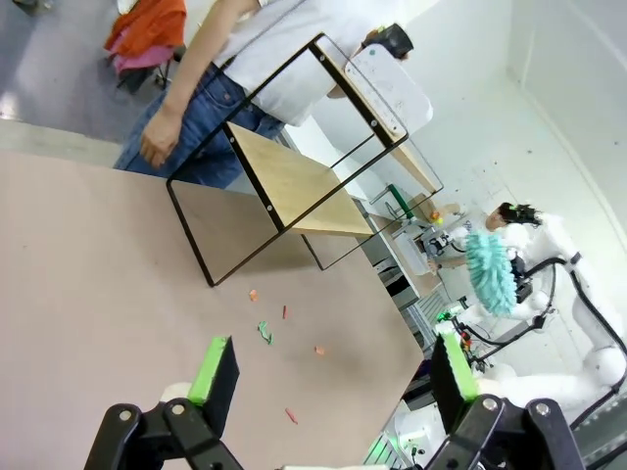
Q: At what distance from the camera does the point at (319, 427) appear? Answer in metres.
A: 0.541 meters
Q: Along the viewing direction, how far away is the point at (322, 310)? Answer in metres.
A: 0.795 meters
Q: Work out how far the point at (72, 253) is from the camera's viewpoint. Answer in metres.
A: 0.365 meters
Q: I need to know: is the point at (282, 329) over 0.3 meters from the camera? (Y/N)
A: Y
Q: What distance is there between the point at (319, 427) and the point at (467, 392)? Answer in metres.
A: 0.509 meters
Q: Can you tell how far the point at (599, 180) is from the camera? Answer in metres.
A: 2.429 meters
Q: How distant is the point at (568, 197) from the point at (282, 329)? Answer in metres.
A: 3.153 meters
Q: Estimate, in the real 3D scene, the distance from the point at (322, 310) to the point at (599, 180). Answer in metres.
A: 3.079 meters
